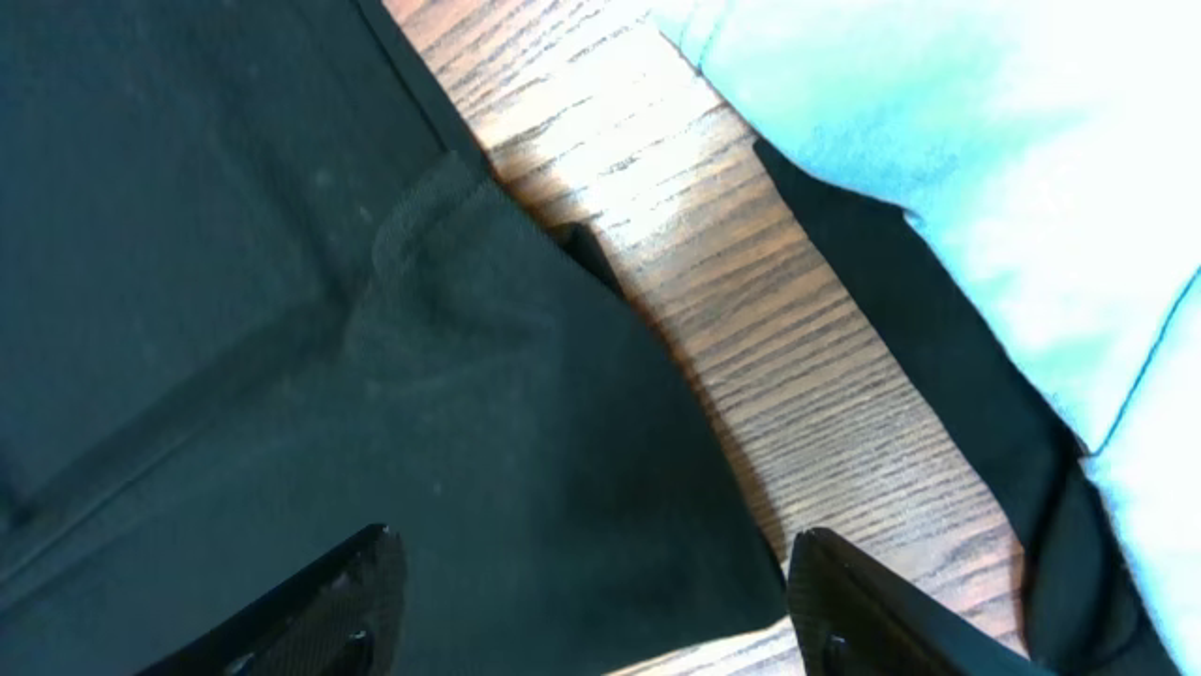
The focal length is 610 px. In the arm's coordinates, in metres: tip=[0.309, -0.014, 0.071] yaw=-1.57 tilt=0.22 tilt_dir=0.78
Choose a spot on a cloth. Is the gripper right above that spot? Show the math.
Cloth: at (319, 357)
Going straight down, the gripper lands at: (639, 385)
Error right in the image ≈ -0.099 m
Error up in the image ≈ 0.002 m
Image right, in the arm's axes = (cos(yaw), sin(yaw)) = (cos(-1.57), sin(-1.57)) = (0.001, -1.000)
Image up, in the arm's axes = (-sin(yaw), cos(yaw)) = (1.000, 0.001)
Move = error right * image right + error up * image up = -0.099 * (0.001, -1.000) + 0.002 * (1.000, 0.001) = (0.002, 0.099) m
Target = tip + move = (0.309, -0.014) + (0.002, 0.099) = (0.311, 0.085) m
Length of the move = sqrt(0.002^2 + 0.099^2) = 0.099 m
Lined up (within 0.02 m)? 0.099 >= 0.02, so no
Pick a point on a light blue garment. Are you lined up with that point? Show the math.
Light blue garment: at (999, 113)
Going straight down, the gripper lands at: (639, 385)
Error right in the image ≈ 0.074 m
Error up in the image ≈ 0.070 m
Image right, in the arm's axes = (cos(yaw), sin(yaw)) = (cos(-1.57), sin(-1.57)) = (0.001, -1.000)
Image up, in the arm's axes = (-sin(yaw), cos(yaw)) = (1.000, 0.001)
Move = error right * image right + error up * image up = 0.074 * (0.001, -1.000) + 0.070 * (1.000, 0.001) = (0.070, -0.074) m
Target = tip + move = (0.309, -0.014) + (0.070, -0.074) = (0.379, -0.088) m
Length of the move = sqrt(0.070^2 + (-0.074)^2) = 0.102 m
Lined up (within 0.02 m)? 0.102 >= 0.02, so no
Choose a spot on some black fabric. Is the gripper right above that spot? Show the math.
Black fabric: at (1085, 628)
Going straight down, the gripper lands at: (639, 385)
Error right in the image ≈ 0.119 m
Error up in the image ≈ -0.056 m
Image right, in the arm's axes = (cos(yaw), sin(yaw)) = (cos(-1.57), sin(-1.57)) = (0.001, -1.000)
Image up, in the arm's axes = (-sin(yaw), cos(yaw)) = (1.000, 0.001)
Move = error right * image right + error up * image up = 0.119 * (0.001, -1.000) + (-0.056) * (1.000, 0.001) = (-0.056, -0.119) m
Target = tip + move = (0.309, -0.014) + (-0.056, -0.119) = (0.253, -0.133) m
Length of the move = sqrt((-0.056)^2 + (-0.119)^2) = 0.132 m
Lined up (within 0.02 m)? 0.132 >= 0.02, so no
